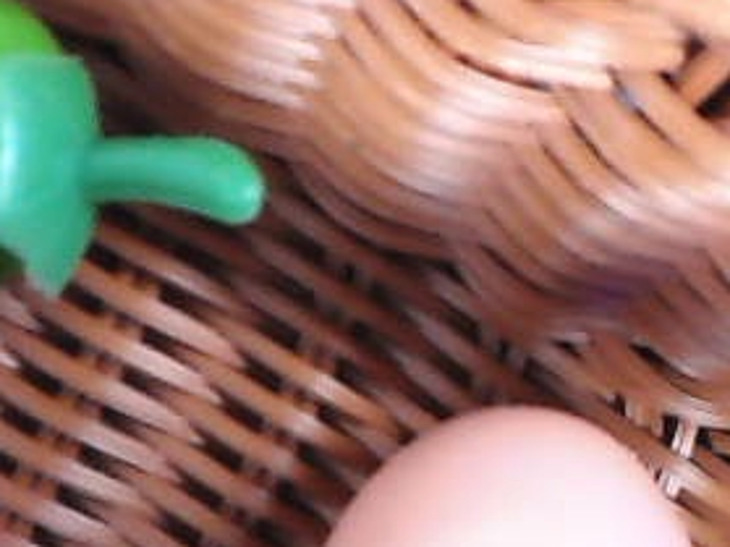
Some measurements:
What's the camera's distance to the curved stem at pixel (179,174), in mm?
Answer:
Roughly 103 millimetres.
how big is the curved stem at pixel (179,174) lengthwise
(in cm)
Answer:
close to 1.6 centimetres
